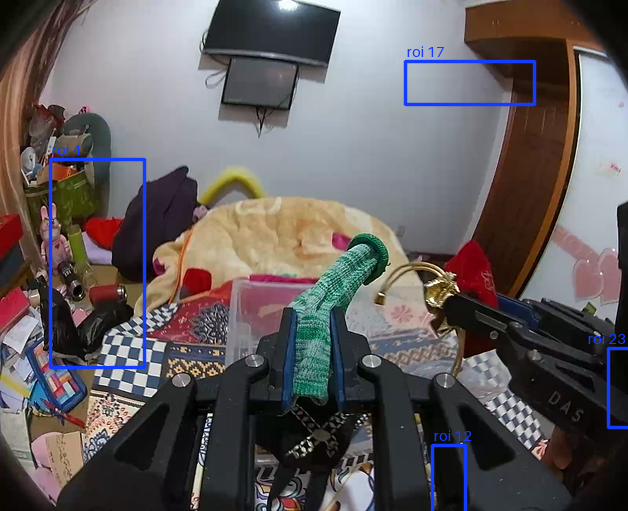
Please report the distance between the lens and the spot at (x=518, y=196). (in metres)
1.457 m

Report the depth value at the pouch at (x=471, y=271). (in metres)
0.128 m

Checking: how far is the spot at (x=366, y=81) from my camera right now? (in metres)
1.227 m

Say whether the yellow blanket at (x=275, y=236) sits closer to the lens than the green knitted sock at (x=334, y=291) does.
no

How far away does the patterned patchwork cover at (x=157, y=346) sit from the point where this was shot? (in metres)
0.207 m

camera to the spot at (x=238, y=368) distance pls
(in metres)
0.075 m

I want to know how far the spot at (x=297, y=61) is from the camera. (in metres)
1.034 m

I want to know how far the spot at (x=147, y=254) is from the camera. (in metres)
0.571 m

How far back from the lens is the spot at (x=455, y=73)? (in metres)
1.247 m

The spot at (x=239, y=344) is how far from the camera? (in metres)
0.167 m

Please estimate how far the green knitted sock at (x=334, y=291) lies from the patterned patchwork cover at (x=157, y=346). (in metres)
0.213 m

